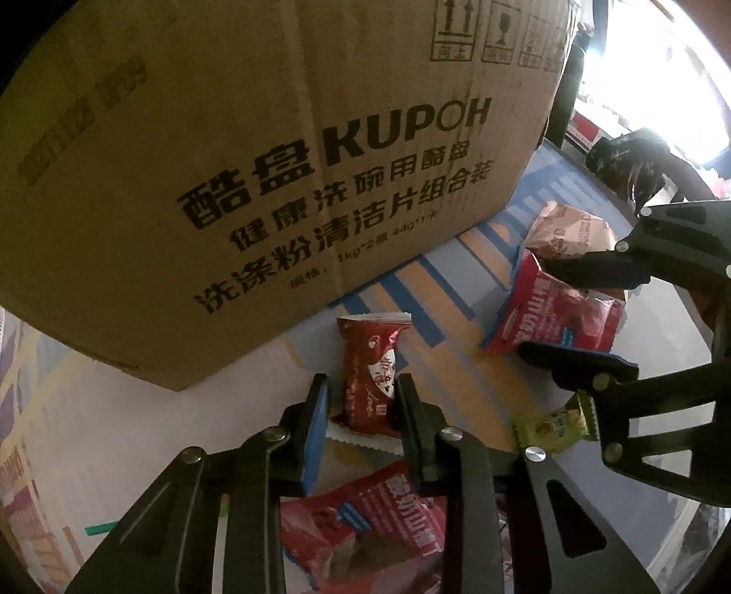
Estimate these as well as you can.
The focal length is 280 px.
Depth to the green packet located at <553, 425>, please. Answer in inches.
around 4.0 inches

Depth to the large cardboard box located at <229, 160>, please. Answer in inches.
around 2.0 inches

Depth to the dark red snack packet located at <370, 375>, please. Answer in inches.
around 4.3 inches

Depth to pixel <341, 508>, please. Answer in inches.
around 3.6 inches

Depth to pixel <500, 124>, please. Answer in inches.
around 3.3 inches

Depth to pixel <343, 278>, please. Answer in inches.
around 4.9 inches

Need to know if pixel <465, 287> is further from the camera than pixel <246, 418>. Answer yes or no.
yes

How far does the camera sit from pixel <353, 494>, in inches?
around 3.7 inches

